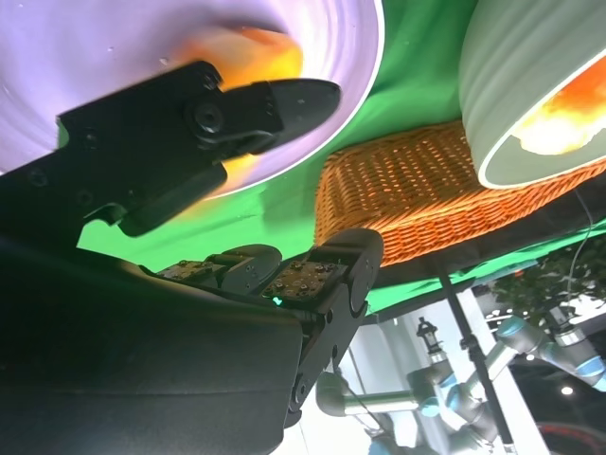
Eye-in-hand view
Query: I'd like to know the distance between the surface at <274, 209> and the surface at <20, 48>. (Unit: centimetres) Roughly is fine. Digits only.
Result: 25
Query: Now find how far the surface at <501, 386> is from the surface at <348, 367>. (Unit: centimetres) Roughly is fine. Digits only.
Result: 67
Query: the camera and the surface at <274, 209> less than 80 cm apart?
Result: yes
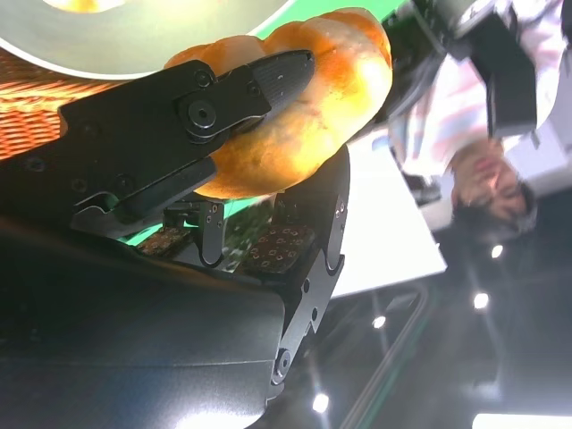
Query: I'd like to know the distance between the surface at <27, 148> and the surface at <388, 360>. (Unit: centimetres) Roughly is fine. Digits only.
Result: 350
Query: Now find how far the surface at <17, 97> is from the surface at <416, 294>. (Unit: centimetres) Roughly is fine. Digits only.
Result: 465
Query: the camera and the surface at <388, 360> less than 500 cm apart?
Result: yes
